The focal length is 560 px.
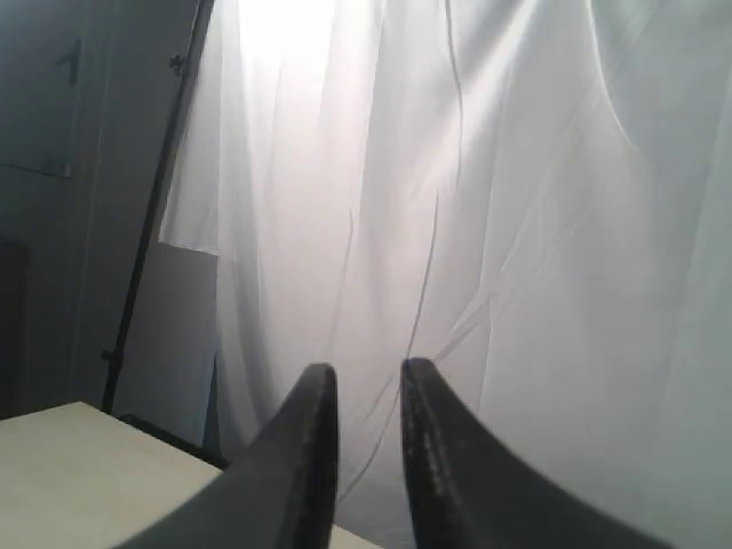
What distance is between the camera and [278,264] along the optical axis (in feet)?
3.887

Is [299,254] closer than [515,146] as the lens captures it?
No

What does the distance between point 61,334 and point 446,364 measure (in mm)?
1352

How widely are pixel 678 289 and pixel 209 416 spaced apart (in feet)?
3.433

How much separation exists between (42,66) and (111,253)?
624mm

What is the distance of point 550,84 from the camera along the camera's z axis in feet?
2.841

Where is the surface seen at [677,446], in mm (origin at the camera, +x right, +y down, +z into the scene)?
(427, 268, 777)

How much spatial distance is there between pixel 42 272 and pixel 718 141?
72.76 inches

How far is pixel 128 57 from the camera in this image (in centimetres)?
165.7

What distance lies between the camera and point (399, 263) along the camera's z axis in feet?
3.300

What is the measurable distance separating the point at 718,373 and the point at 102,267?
158.1 cm

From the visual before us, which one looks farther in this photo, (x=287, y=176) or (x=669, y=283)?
(x=287, y=176)

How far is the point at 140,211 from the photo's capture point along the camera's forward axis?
162.4 centimetres

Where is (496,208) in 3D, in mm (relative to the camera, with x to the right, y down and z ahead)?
(213, -67, 910)

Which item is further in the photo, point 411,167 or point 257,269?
point 257,269

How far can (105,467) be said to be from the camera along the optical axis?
942 millimetres

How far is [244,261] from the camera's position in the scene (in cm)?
126.4

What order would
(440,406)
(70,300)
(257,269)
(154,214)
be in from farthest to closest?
(70,300)
(154,214)
(257,269)
(440,406)

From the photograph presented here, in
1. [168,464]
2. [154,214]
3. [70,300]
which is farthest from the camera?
[70,300]

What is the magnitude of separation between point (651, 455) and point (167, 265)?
1.142m

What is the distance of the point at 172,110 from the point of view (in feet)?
4.616

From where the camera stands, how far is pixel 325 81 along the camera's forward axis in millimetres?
1103

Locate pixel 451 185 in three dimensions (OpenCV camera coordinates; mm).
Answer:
(145, -108, 941)
